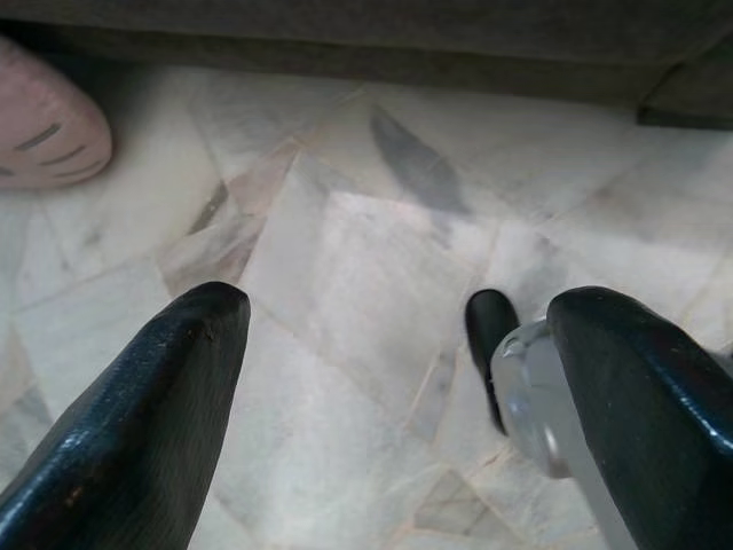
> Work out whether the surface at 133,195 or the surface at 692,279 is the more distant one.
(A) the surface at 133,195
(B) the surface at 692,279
(A)
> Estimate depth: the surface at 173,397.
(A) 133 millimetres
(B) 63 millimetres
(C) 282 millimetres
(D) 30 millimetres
(B)
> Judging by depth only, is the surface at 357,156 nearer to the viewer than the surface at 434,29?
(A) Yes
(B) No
(B)
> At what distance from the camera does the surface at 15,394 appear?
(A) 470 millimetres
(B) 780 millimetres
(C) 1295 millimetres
(B)
